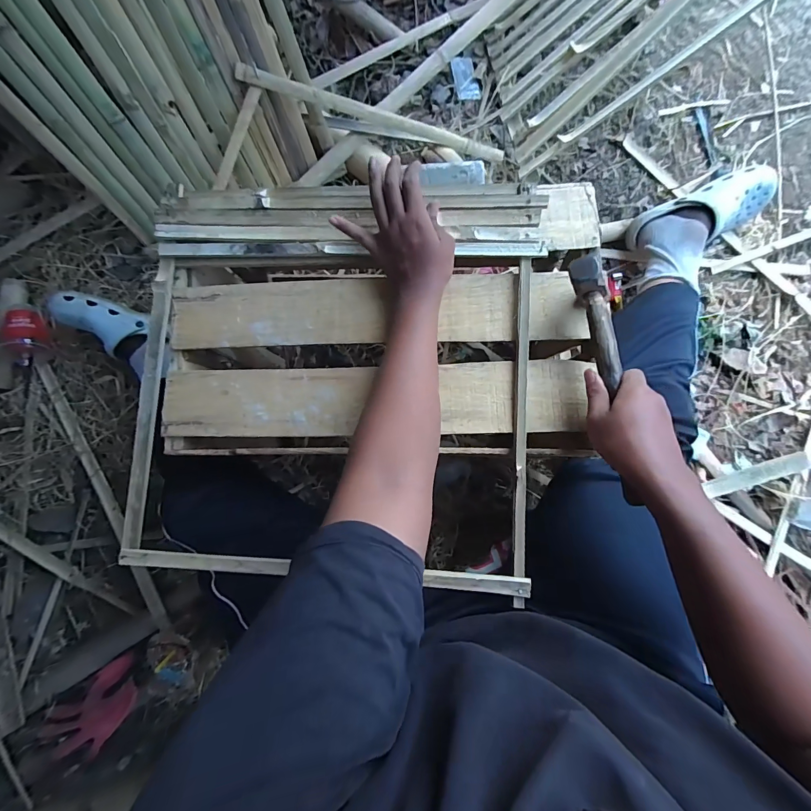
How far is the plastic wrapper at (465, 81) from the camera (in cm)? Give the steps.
Endpoints: (459, 56), (470, 101)
Real size ≈ 10.9 cm
Apparent size = √((470 - 459)² + (101 - 56)²) = 46 px
Focal length ≈ 380 px
Depth = focal length · real size / apparent size = 380 · 10.9 / 46 = 90.0 cm
